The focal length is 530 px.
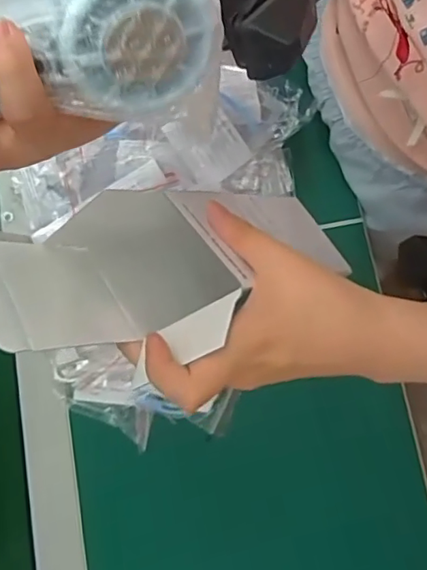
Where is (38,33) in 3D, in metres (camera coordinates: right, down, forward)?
(-0.060, -0.087, 0.163)

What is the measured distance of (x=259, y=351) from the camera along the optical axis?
26.4 centimetres

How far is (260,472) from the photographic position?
64.2 centimetres

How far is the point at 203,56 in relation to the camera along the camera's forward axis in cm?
18.5

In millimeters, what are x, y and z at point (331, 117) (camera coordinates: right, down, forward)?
(100, -145, 428)

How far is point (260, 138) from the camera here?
46.6 centimetres

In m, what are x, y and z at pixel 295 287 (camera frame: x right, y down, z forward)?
(0.040, -0.004, 0.274)

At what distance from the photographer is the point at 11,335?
0.789ft

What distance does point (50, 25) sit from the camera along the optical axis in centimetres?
16.2

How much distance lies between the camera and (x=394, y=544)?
582mm

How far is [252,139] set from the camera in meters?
0.464

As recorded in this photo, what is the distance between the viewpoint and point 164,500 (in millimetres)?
625
